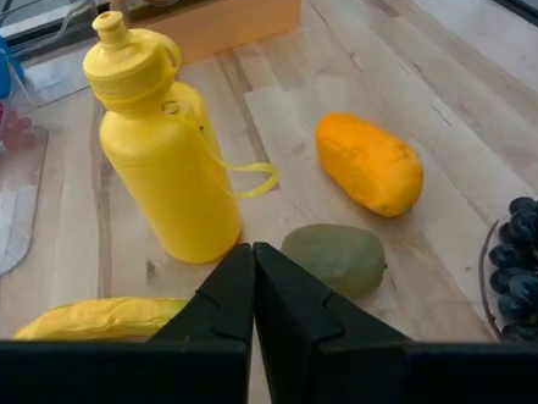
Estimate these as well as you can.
**If the photo were rotated 180 degrees, which side of the yellow bottle located at x=159, y=159 would the kiwi be on, right or left?**
left

**Treated as a south-up map, would the yellow bottle located at x=159, y=159 lie to the north of the kiwi?**
no

**Which direction, left or right, would the kiwi travel in this view if relocated farther from the gripper on the same side?**
right

**If I flick the yellow bottle located at x=159, y=159 sideways toward whichever left-or-right border of the image is farthest, does it go left or right?**
right

